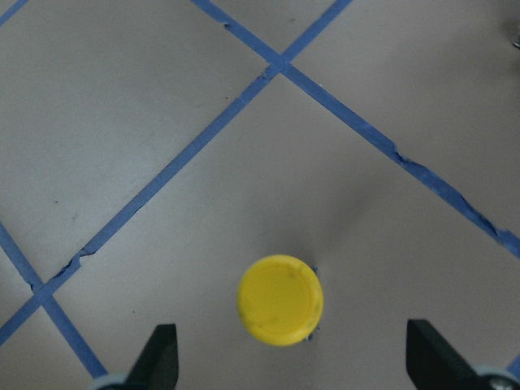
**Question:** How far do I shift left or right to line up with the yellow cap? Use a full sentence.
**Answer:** The left-right offset of the yellow cap with respect to the end effector is 0.4 centimeters to the left.

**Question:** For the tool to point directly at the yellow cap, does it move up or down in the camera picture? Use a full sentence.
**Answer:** The gripper, to aim squarely at the yellow cap, must move in the image up.

